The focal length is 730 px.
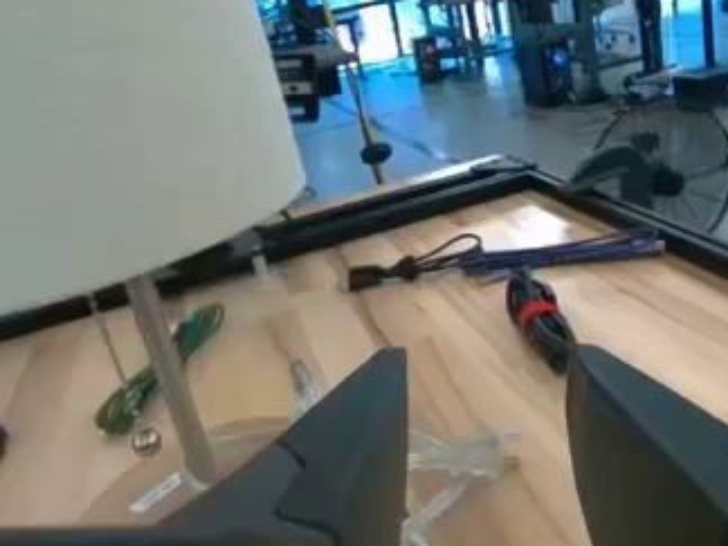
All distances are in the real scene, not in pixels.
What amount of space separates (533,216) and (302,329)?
27.2 centimetres

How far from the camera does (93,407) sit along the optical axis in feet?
1.80

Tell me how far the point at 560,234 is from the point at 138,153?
0.50m

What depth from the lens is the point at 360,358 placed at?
1.727ft

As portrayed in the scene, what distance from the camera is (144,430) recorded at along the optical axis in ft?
1.64

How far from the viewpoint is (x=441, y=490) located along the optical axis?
364 mm

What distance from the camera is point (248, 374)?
54.4 centimetres

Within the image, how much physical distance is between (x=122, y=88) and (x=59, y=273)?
5.9 cm

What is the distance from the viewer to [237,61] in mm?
253

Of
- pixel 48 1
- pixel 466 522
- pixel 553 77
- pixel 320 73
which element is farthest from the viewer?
pixel 553 77

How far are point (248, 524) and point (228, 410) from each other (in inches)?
17.96

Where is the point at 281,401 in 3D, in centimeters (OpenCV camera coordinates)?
(-5.4, 8.6, 49.8)

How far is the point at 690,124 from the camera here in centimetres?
247.3

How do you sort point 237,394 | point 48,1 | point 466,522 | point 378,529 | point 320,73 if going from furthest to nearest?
1. point 320,73
2. point 237,394
3. point 466,522
4. point 48,1
5. point 378,529

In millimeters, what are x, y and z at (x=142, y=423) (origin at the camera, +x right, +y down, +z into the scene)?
(-149, 102, 511)

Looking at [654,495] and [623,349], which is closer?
[654,495]

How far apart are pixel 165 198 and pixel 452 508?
0.701ft

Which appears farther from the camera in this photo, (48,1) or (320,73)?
(320,73)

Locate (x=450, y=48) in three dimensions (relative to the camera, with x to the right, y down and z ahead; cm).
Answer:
(57.3, -147.3, 469.7)

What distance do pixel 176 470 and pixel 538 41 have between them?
14.963 feet

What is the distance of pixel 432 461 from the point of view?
0.38m

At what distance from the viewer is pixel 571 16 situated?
14.937ft

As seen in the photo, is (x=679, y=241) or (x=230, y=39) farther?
(x=679, y=241)
